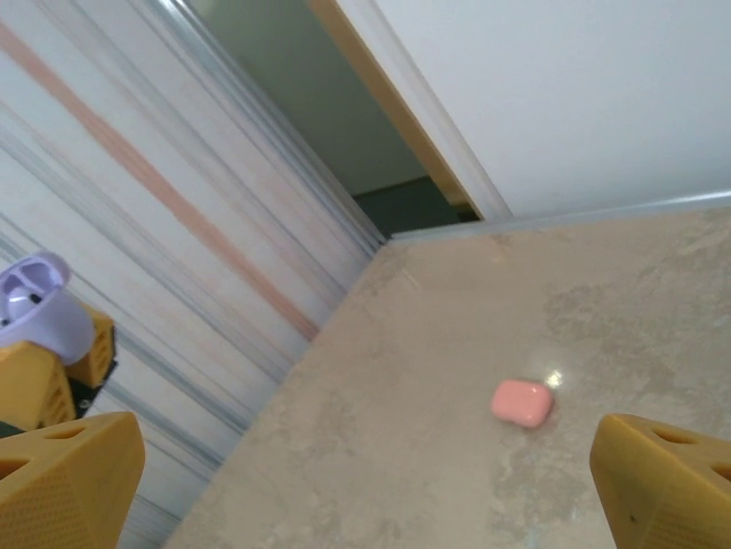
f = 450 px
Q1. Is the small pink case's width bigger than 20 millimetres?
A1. yes

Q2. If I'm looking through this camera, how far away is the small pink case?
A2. 445 millimetres

